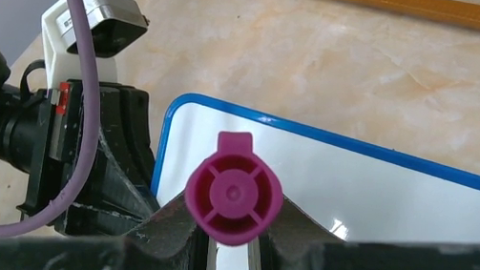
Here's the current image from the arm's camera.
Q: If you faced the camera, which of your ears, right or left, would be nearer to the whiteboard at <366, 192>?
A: left
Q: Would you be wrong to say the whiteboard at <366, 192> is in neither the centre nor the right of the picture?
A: yes
